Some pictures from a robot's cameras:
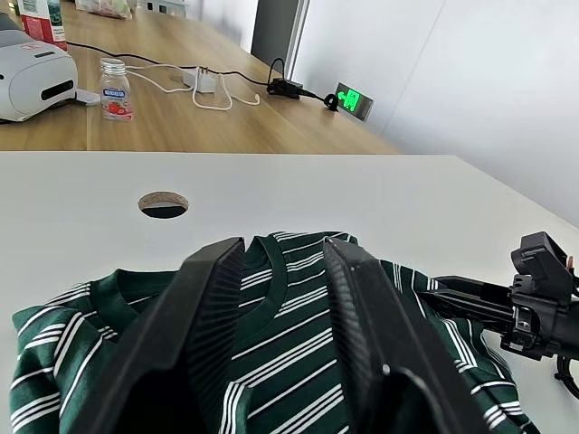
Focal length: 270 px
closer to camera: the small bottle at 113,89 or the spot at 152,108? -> the small bottle at 113,89
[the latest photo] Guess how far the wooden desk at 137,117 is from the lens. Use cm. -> about 44 centimeters
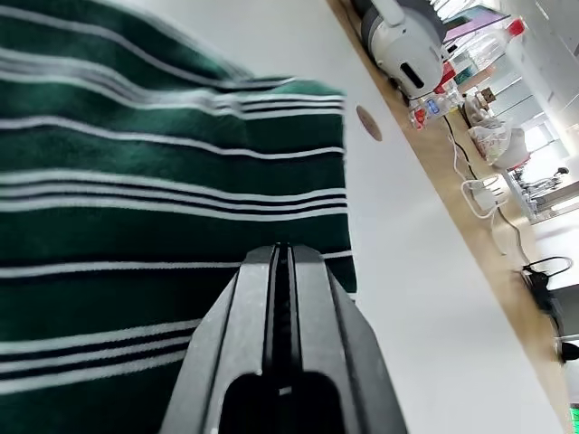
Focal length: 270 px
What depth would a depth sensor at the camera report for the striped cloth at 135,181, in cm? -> about 9 centimeters
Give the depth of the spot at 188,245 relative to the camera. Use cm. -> about 9 centimeters
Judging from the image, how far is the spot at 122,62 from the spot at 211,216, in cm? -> about 7 centimeters
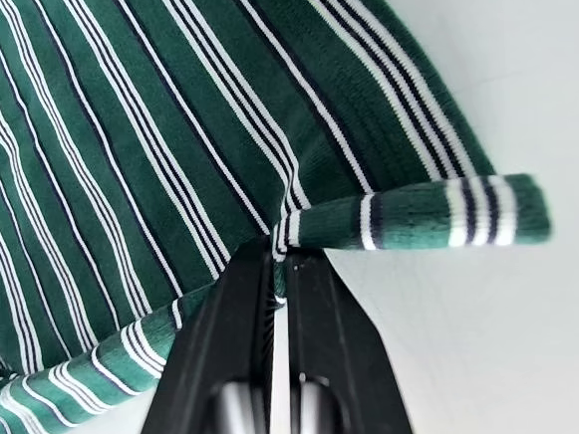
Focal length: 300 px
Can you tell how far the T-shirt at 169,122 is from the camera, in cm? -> about 13 centimeters
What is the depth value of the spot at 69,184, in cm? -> about 15 centimeters
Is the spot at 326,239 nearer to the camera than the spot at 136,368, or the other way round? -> the spot at 326,239
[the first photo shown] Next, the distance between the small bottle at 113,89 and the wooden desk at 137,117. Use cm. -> about 5 centimeters
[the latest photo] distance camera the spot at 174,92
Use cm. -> about 13 centimeters
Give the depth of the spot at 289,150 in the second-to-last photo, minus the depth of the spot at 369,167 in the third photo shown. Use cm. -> 4 centimeters
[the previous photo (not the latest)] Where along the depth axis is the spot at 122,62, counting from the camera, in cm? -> about 10 centimeters
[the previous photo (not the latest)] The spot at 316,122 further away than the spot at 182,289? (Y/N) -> Y
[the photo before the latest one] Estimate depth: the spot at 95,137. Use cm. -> about 9 centimeters
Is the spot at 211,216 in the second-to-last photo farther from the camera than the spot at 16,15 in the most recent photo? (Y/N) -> N
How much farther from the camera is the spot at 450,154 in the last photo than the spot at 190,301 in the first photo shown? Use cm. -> 3 centimeters
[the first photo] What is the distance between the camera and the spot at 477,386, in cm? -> about 22 centimeters
